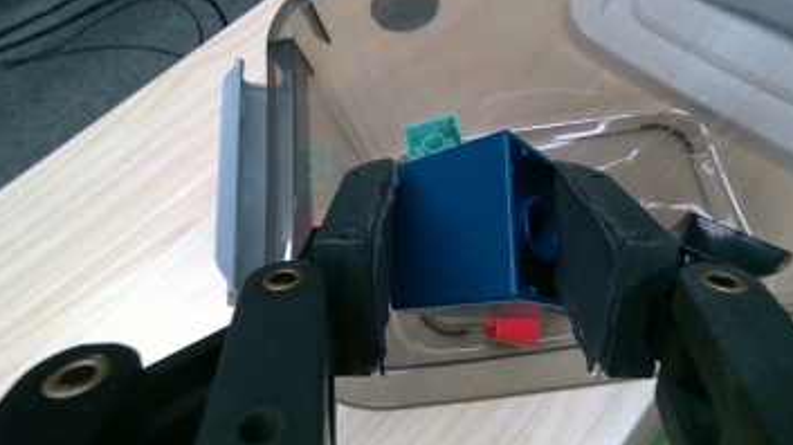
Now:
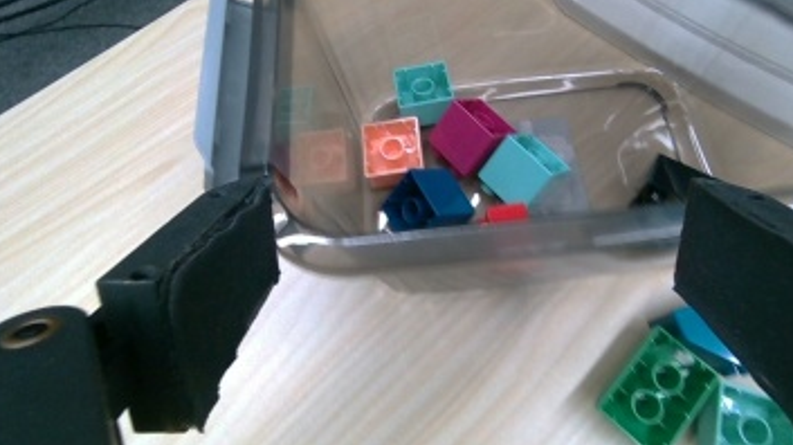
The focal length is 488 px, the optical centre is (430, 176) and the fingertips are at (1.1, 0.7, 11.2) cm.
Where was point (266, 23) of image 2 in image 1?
[281, 107]
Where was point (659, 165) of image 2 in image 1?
[689, 225]
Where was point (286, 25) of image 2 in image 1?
[302, 105]
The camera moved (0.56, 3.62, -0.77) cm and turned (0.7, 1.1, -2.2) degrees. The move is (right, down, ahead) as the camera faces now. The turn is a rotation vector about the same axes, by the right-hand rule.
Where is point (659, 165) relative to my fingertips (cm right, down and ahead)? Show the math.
Match in image 1: (689, 225)
Lens distortion: small
Without the rotation = (689, 225) rotated by (-0.7, -1.1, 2.2) degrees = (675, 240)
Parallax in y = 240 − 165 = 75 px
Pixels from centre = 240 − 176 = 64 px
Depth = (focal length × move down − pixels from centre × move ahead) / parallax = (488 × 3.62 − 64 × (-0.77)) / 75 = (1766.56 − (-49.28)) / 75 = 1815.84 / 75 = 24.2 cm
Right of the camera = (x − centre x) × depth / focal length = (659 − 430) × 24.2 / 488 = 11.4 cm
Down from the camera = (y − centre y) × depth / focal length = (165 − 176) × 24.2 / 488 = -0.5 cm
From the fingertips = (right, down, depth) − fingertips = (11.4, -0.5, 24.2) − (1.1, 0.7, 11.2) = (10.3, -1.2, 13.0) cm
Would the fingertips close on that exact spot? no
